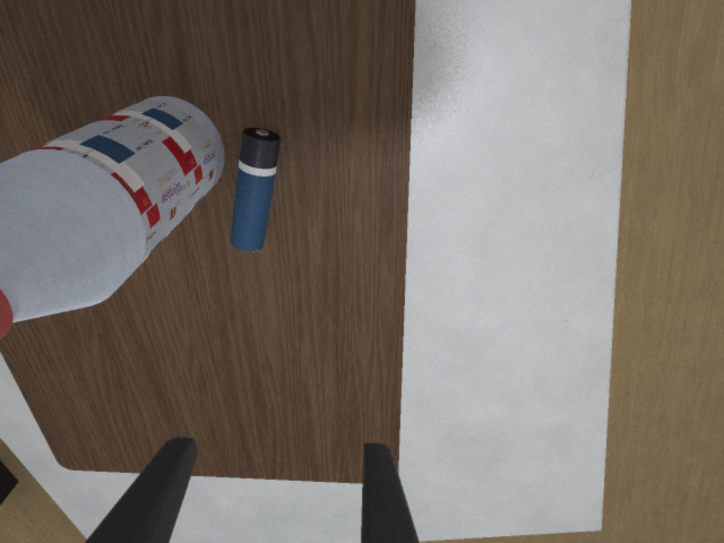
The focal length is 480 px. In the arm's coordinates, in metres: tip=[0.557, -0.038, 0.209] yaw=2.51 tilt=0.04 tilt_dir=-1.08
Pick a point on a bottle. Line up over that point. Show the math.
Bottle: at (98, 204)
Spot straight below the gripper: (350, 173)
Offset right in the image ≈ -0.079 m
Offset up in the image ≈ 0.027 m (measured parallel to the ground, though from here the point appears below the landing spot)
Image right, in the arm's axes = (cos(yaw), sin(yaw)) = (cos(2.51), sin(2.51)) = (-0.807, 0.590)
Image up, in the arm's axes = (-sin(yaw), cos(yaw)) = (-0.590, -0.807)
Move = offset right * image right + offset up * image up = -0.079 * (-0.807, 0.590) + 0.027 * (-0.590, -0.807) = (0.048, -0.068) m
New position = tip + move = (0.557, -0.038) + (0.048, -0.068) = (0.605, -0.106) m
Distance to move = sqrt(0.048^2 + (-0.068)^2) = 0.083 m
Lined up already (within 0.02 m)? 0.083 >= 0.02, so no
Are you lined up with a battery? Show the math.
Battery: at (253, 188)
Spot straight below the gripper: (350, 173)
Offset right in the image ≈ -0.052 m
Offset up in the image ≈ -0.003 m
Image right, in the arm's axes = (cos(yaw), sin(yaw)) = (cos(2.51), sin(2.51)) = (-0.807, 0.590)
Image up, in the arm's axes = (-sin(yaw), cos(yaw)) = (-0.590, -0.807)
Move = offset right * image right + offset up * image up = -0.052 * (-0.807, 0.590) + (-0.003) * (-0.590, -0.807) = (0.044, -0.028) m
New position = tip + move = (0.557, -0.038) + (0.044, -0.028) = (0.601, -0.066) m
Distance to move = sqrt(0.044^2 + (-0.028)^2) = 0.052 m
Lined up (within 0.02 m)? 0.052 >= 0.02, so no
